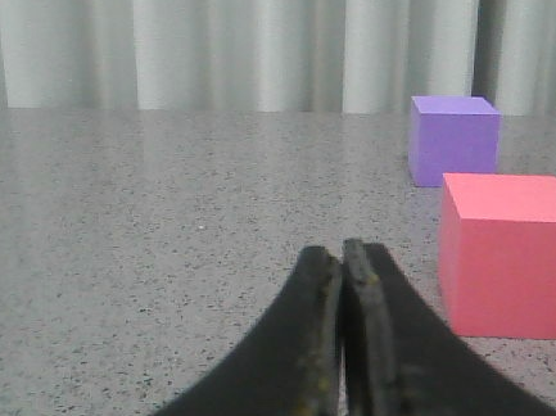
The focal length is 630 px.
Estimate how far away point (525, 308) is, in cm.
29.1
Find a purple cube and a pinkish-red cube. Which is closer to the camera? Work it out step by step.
Purple cube: pixel (455, 130), depth ≈ 47.4 cm
Pinkish-red cube: pixel (516, 235), depth ≈ 28.1 cm
Depths: 28.1 < 47.4
Closer to the camera: pinkish-red cube
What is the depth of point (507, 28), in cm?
69.6
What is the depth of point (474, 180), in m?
0.326
